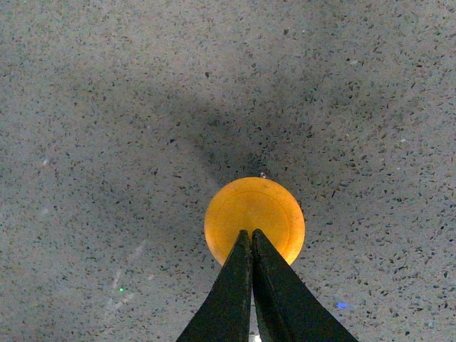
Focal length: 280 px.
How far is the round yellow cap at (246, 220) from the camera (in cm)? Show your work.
Physical span ≈ 3.7 cm
Opposite edges: (204, 220), (304, 220)
Apparent span = 304 - 204 = 100 px
Distance = focal length × physical span / apparent span = 280 × 3.7 / 100 = 10.4 cm
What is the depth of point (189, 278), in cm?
18.6
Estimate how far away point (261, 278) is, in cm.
8.0
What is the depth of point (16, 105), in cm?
22.1
